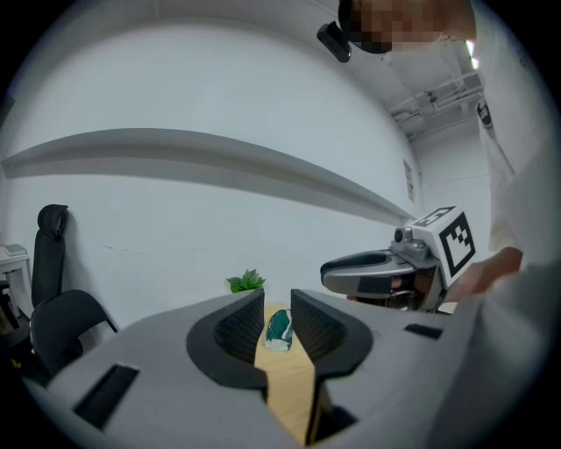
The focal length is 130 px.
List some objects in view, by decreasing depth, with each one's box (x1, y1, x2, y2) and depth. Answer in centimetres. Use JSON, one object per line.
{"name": "green potted plant", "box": [226, 269, 266, 293], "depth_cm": 61.1}
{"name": "green and white object", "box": [265, 310, 293, 352], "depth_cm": 39.8}

